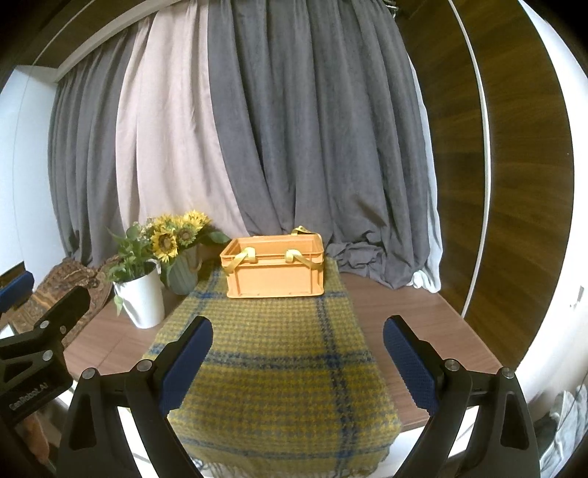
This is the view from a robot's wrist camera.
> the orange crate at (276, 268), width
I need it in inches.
11.5 inches
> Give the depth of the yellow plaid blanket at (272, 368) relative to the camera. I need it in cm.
41.0 centimetres
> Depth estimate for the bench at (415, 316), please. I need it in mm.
542 millimetres
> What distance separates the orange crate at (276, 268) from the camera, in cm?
63.6 centimetres
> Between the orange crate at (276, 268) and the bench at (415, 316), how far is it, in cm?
41.5 centimetres
